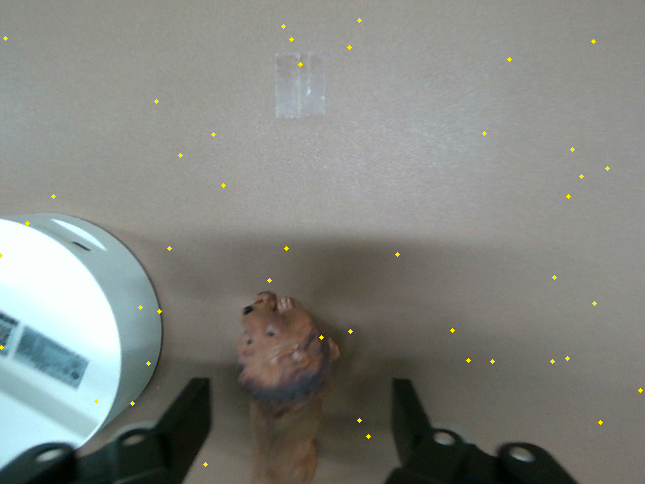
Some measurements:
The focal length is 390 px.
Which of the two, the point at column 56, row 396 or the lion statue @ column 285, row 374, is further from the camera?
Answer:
Depth comparison of the point at column 56, row 396 and the lion statue @ column 285, row 374: the farther is the point at column 56, row 396.
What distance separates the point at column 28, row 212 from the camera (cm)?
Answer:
The point at column 28, row 212 appears at a camera distance of 20.1 centimeters.
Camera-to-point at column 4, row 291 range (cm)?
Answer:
From the viewpoint of this photo, the point at column 4, row 291 is 16.9 centimeters away.
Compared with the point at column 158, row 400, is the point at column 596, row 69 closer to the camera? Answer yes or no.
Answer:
Yes
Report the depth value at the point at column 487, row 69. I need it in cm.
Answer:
The point at column 487, row 69 has a depth from the camera of 17.6 centimeters.
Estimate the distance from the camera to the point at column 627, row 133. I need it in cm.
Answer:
Seen from the camera, the point at column 627, row 133 lies at a depth of 17.4 centimeters.
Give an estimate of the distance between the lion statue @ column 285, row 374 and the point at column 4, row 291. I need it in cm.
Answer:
As the crow flies, the lion statue @ column 285, row 374 to the point at column 4, row 291 is 13.8 centimeters.
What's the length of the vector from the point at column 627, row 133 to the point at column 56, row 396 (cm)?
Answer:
The vector from the point at column 627, row 133 to the point at column 56, row 396 has a length of 28.9 centimeters.
